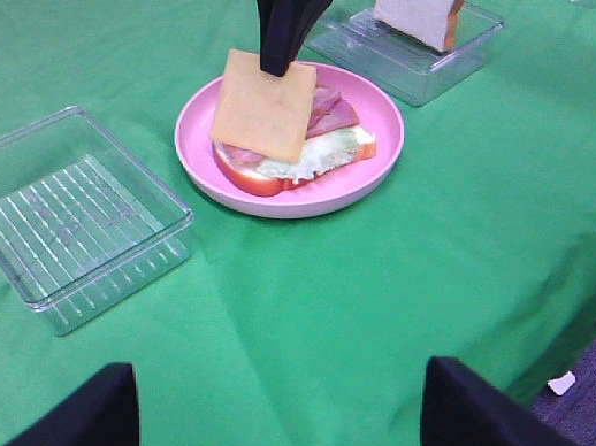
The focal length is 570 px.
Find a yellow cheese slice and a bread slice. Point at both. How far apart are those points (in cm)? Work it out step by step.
Yellow cheese slice: pixel (252, 125), depth ~ 48.7 cm
Bread slice: pixel (337, 148), depth ~ 51.1 cm
Gap in the image plane ~ 7.7 cm
Depth gap = 51.1 - 48.7 = 2.4 cm
Distance = sqrt(gap in the image plane**2 + depth gap**2) = sqrt(7.7**2 + 2.4**2) = 8.1 cm
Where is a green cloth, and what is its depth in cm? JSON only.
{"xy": [281, 350], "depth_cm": 40.7}
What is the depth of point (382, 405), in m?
0.379
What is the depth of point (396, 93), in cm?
59.7
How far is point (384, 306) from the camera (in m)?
0.429
